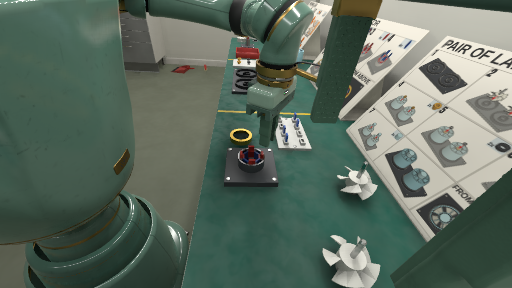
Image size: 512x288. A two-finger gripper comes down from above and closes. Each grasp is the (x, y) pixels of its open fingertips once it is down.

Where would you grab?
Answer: [[225, 137], [256, 138]]

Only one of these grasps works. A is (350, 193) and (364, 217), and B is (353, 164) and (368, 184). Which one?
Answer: B

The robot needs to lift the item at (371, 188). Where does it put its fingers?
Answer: [[344, 170], [368, 169]]

